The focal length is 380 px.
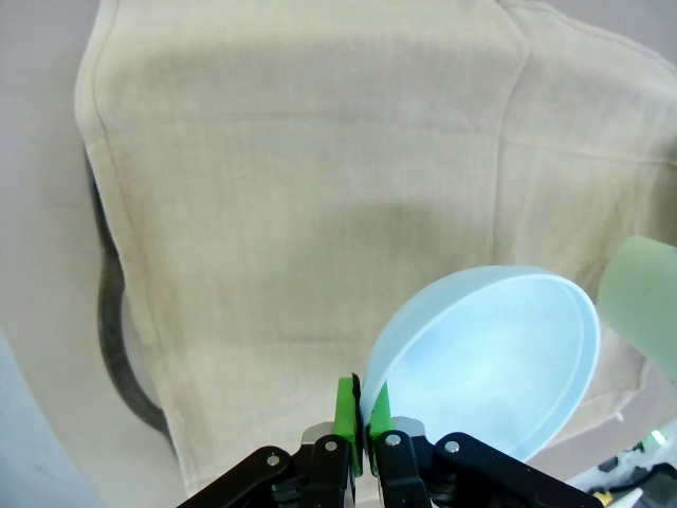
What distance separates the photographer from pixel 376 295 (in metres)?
0.212

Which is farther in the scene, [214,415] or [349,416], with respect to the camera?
[214,415]

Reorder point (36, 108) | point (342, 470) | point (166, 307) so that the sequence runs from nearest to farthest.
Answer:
point (342, 470) < point (36, 108) < point (166, 307)

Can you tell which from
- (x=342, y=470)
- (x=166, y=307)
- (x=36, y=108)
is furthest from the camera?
(x=166, y=307)

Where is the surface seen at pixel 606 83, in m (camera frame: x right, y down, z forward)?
(0.198, -0.129, 0.204)

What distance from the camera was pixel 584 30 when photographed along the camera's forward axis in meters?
0.187

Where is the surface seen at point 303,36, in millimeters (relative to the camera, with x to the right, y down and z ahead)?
(-13, -100, 151)

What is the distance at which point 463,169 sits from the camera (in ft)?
0.641

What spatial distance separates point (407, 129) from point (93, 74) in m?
0.153

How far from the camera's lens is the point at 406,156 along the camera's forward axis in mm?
186

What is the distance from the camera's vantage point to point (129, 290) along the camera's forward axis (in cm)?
17.9

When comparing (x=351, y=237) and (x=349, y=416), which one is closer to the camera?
(x=349, y=416)

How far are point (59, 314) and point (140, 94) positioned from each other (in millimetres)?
124

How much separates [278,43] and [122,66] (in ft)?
0.233

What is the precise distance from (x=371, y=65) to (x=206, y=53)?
7.6 centimetres

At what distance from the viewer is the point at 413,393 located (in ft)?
0.527

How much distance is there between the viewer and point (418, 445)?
0.329ft

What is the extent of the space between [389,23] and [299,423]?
0.772 feet

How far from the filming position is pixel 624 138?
0.222 m

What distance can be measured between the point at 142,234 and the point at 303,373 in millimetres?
119

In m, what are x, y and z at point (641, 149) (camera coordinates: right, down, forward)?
(0.260, -0.094, 0.237)

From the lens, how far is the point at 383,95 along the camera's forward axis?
170mm

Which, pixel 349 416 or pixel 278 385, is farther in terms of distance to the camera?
pixel 278 385
